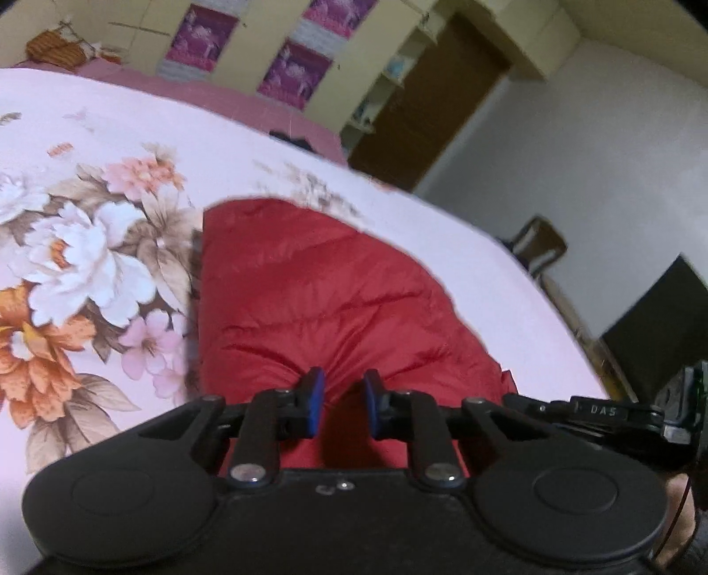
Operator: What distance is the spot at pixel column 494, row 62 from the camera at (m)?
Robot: 2.33
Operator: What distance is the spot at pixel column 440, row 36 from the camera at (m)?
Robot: 2.10
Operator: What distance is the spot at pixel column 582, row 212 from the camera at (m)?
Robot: 1.80
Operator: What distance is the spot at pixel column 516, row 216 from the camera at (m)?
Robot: 2.31
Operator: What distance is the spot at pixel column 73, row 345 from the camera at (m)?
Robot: 0.15
